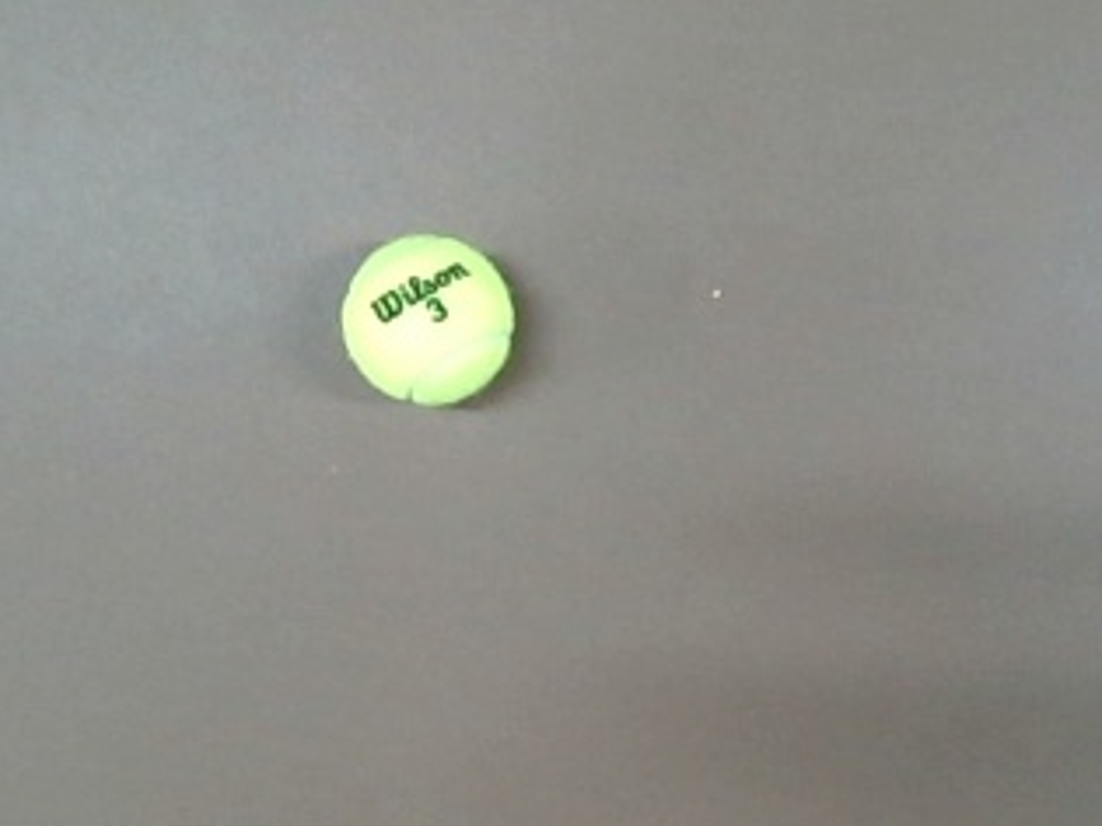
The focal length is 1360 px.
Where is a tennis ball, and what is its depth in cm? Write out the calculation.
Pixel: (428, 320)
Opposite edges: (344, 320), (512, 320)
Size in the image = 512 - 344 = 168 px
Real size ≈ 6.6 cm
Distance from the camera = focal length * real size / size in the image = 1360 * 6.6 / 168 = 53.4 cm
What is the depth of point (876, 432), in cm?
60.0
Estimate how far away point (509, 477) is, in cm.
59.7
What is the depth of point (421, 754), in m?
0.61
